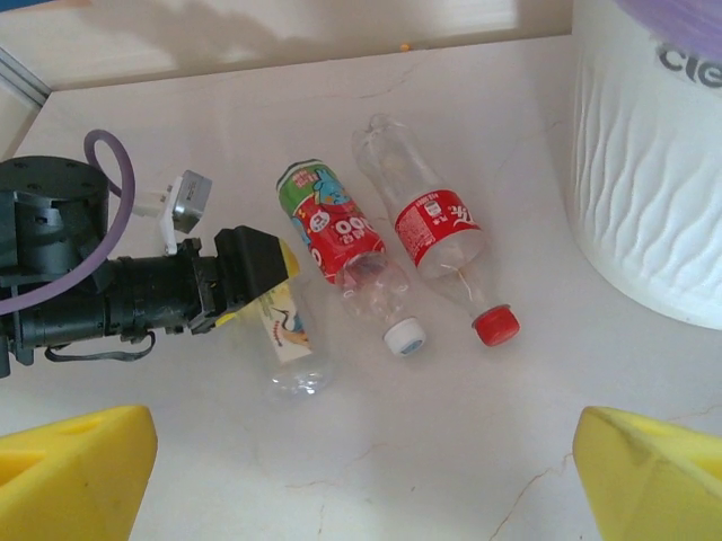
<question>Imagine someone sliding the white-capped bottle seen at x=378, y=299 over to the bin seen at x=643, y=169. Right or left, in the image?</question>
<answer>Right.</answer>
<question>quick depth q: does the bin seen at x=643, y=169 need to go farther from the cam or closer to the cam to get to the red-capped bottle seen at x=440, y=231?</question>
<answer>Farther.</answer>
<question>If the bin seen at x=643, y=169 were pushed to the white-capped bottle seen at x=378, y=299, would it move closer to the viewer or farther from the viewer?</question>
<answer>Farther.</answer>
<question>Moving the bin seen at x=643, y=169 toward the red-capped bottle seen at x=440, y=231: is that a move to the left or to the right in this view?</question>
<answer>Left.</answer>
